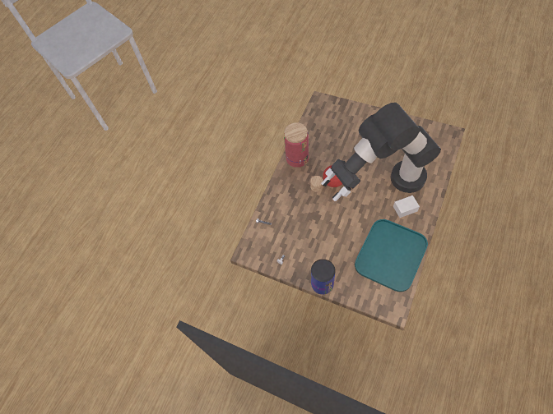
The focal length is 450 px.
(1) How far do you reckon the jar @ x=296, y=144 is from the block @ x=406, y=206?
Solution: About 0.39 m
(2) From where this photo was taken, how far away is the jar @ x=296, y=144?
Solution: About 1.42 m
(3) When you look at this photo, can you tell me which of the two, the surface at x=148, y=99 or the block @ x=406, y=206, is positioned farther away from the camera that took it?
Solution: The surface at x=148, y=99
